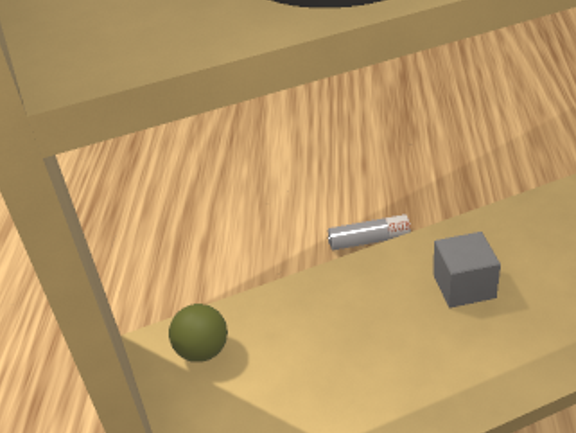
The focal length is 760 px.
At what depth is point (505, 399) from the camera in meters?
0.48

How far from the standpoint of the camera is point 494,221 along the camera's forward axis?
1.984 feet

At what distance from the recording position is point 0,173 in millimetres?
239

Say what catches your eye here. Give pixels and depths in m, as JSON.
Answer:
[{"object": "battery", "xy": [368, 232], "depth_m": 0.609}, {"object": "ball", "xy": [198, 333], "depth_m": 0.499}]

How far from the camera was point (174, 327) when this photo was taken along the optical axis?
0.51m

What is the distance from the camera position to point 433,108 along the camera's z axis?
0.77 m

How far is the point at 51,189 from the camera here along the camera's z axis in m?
0.25

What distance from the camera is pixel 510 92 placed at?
77.5cm
